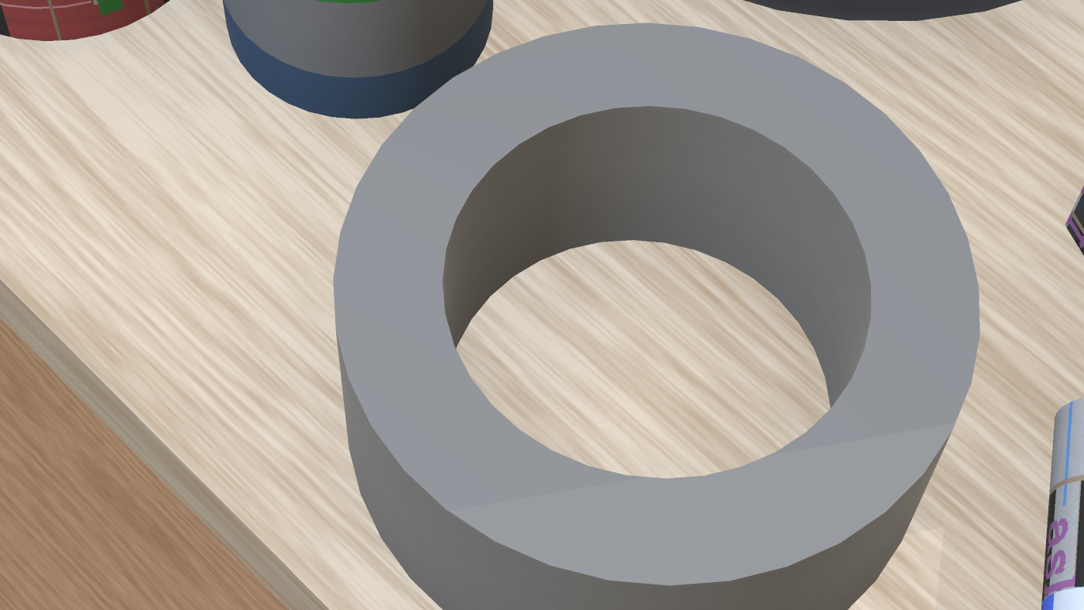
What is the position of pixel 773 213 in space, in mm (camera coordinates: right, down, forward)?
(45, -18, 406)

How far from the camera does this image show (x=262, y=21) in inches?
16.75

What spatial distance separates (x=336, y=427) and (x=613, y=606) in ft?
0.265

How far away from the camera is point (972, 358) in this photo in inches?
14.44

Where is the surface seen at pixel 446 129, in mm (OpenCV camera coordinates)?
(-18, -32, 387)

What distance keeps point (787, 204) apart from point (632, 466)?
5.9 cm

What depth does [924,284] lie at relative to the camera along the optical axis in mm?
374

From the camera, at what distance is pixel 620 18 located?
1.512 feet

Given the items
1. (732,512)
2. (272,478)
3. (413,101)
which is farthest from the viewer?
(413,101)

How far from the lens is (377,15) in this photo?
41.5 cm

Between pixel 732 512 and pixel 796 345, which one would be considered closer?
pixel 732 512

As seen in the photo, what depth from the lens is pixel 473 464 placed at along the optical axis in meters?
0.354

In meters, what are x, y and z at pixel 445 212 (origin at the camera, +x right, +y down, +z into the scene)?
(-0.017, -0.017, 0.378)

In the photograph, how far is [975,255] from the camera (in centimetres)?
43.4

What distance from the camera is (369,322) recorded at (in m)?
0.367

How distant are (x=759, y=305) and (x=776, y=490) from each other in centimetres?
7.9

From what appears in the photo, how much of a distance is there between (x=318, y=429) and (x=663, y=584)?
9.3 cm

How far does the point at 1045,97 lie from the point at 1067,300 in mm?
50

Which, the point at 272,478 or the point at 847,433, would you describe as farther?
the point at 272,478

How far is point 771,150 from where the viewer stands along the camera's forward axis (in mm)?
391

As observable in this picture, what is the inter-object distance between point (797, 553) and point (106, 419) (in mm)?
160

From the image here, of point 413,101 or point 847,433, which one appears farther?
point 413,101

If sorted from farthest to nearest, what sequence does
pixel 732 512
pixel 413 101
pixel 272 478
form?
pixel 413 101 > pixel 272 478 > pixel 732 512
